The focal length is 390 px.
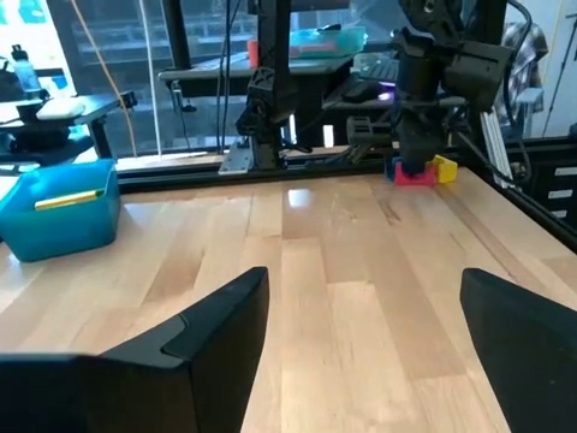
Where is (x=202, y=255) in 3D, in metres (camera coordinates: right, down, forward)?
(-0.102, 0.047, 0.476)

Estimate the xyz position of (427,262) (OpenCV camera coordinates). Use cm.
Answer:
(15.3, 5.1, 41.7)

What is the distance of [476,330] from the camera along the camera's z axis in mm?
93

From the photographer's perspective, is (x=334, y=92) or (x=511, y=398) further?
(x=334, y=92)

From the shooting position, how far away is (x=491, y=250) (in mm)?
427

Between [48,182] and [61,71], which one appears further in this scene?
[61,71]

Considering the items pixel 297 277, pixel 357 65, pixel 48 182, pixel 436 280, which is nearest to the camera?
pixel 436 280

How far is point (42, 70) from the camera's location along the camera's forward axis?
3.19 m

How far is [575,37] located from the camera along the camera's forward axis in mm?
2855

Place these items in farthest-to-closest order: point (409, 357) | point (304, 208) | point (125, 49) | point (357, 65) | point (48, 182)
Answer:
point (125, 49)
point (357, 65)
point (48, 182)
point (304, 208)
point (409, 357)

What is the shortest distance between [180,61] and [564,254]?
1000mm

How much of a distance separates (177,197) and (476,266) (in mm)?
458

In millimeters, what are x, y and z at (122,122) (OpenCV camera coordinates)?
(-1111, -633, 2708)

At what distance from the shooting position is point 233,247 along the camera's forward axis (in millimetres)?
490

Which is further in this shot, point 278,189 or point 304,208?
point 278,189

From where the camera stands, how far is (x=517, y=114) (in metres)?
2.22

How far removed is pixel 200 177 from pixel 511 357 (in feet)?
2.10

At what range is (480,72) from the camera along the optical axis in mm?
448

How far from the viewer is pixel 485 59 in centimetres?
45.0

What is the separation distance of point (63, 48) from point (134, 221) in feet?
10.64

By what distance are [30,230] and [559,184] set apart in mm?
824

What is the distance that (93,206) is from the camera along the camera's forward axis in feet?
1.62

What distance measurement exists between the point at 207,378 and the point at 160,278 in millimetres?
398
